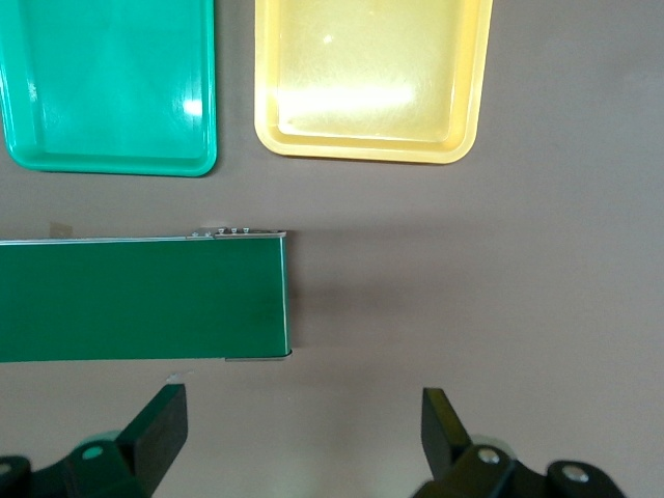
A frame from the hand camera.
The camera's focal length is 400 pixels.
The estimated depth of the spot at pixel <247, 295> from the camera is 0.48 metres.
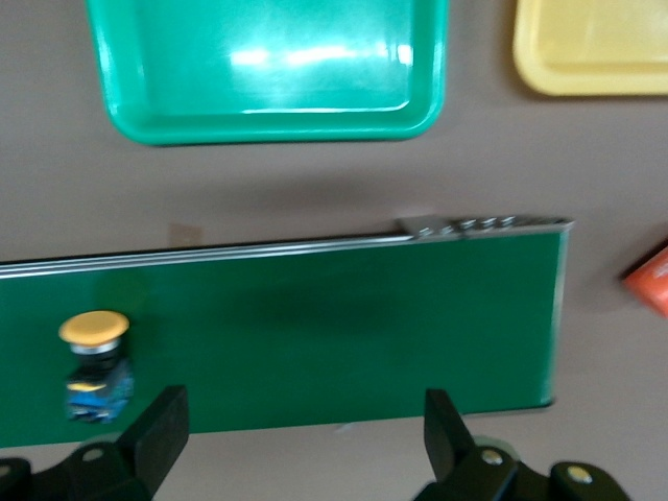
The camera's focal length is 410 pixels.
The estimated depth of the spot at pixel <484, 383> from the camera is 0.32 metres.
